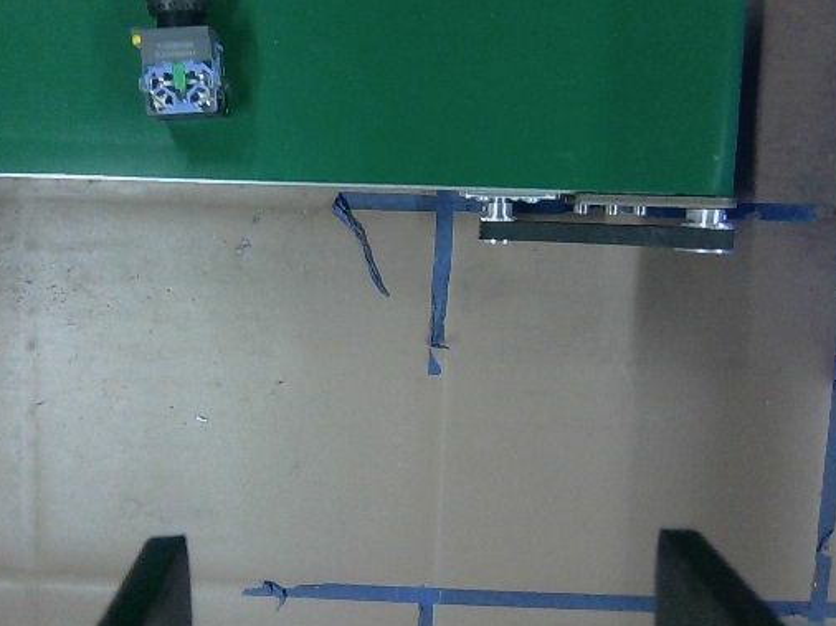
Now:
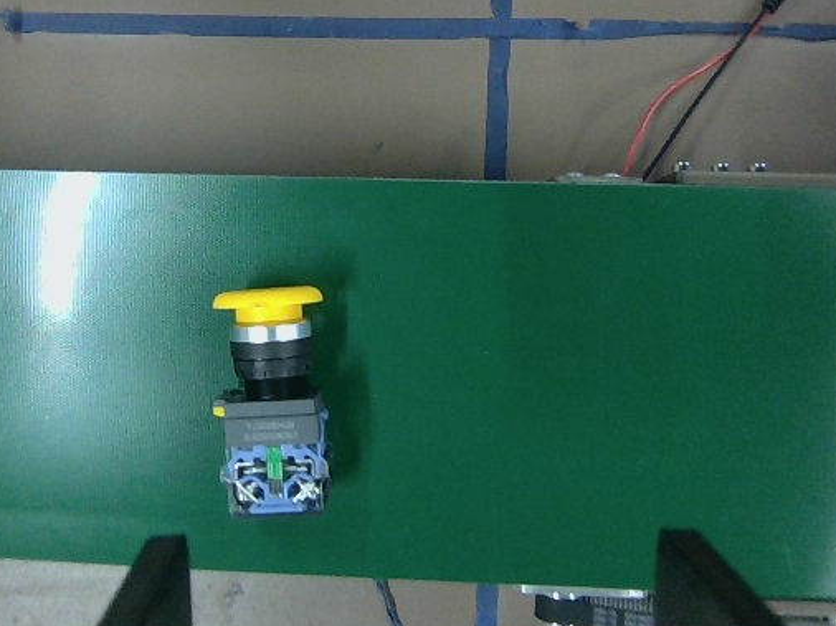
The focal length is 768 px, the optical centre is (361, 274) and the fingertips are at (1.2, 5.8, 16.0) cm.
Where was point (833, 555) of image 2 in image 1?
[700, 158]
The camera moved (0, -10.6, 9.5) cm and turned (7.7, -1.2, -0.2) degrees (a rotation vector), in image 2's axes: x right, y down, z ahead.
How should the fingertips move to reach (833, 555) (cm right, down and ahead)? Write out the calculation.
Match in image 1: (700, 158)
Lens distortion: small
With the camera's turn undone = (700, 158) rotated by (-7.7, 1.2, 0.2) degrees = (716, 263)
Parallax in y = 263 - 555 = -292 px
Pixels from centre = 263 - 274 = -11 px
Depth = (focal length * move down - pixels from centre * move ahead) / parallax = (768 * (-10.6) - (-11) * 9.5) / (-292) = (-8140.8 - (-104.5)) / (-292) = -8036.3 / (-292) = 27.5 cm
Right of the camera = (x - centre x) * depth / focal length = (833 - 361) * 27.5 / 768 = 16.9 cm
Down from the camera = (y - centre y) * depth / focal length = (555 - 274) * 27.5 / 768 = 10.1 cm
From the fingertips = (right, down, depth) - fingertips = (16.9, 10.1, 27.5) - (1.2, 5.8, 16.0) = (15.7, 4.3, 11.5) cm
Between the fingers? no
